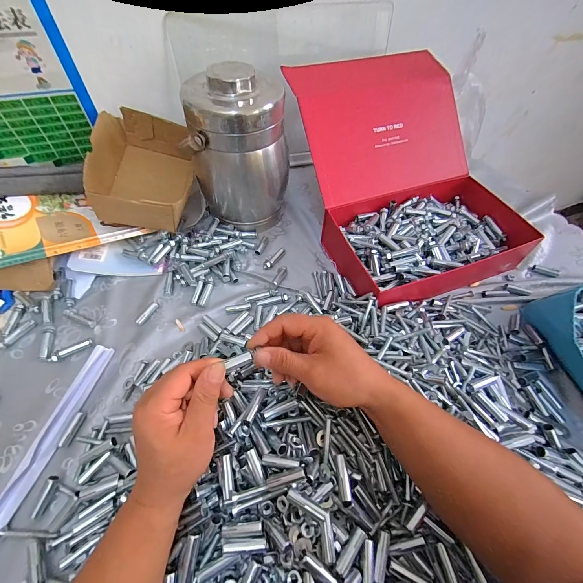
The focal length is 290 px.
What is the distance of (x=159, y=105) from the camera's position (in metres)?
0.531

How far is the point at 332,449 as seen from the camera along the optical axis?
1.019ft

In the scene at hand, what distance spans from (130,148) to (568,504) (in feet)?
2.536

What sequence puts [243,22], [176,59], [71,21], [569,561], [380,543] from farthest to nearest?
[243,22]
[176,59]
[71,21]
[380,543]
[569,561]

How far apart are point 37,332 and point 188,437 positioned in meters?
0.347

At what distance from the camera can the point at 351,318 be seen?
39.9 centimetres

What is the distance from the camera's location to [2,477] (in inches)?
12.78

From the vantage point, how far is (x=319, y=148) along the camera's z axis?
1.547ft

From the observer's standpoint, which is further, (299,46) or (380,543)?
(299,46)

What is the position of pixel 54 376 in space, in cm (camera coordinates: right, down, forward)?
(-32.2, 11.5, 39.1)

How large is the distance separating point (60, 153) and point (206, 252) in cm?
34.8

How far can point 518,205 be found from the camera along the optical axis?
0.600 meters

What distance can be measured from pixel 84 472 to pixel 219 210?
410 mm

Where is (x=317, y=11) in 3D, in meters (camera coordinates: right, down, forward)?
(0.049, -0.528, 0.542)

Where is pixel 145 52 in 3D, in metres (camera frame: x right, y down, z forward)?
(-0.240, -0.394, 0.475)

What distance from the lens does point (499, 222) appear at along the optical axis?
0.507 meters

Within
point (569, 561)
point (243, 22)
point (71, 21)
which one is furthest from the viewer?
point (243, 22)

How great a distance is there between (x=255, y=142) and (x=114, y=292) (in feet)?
1.076

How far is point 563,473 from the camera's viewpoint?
32.2cm

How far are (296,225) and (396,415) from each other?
15.61 inches

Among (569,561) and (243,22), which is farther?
(243,22)

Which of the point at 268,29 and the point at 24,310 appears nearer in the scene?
the point at 24,310

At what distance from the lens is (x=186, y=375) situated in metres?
0.260
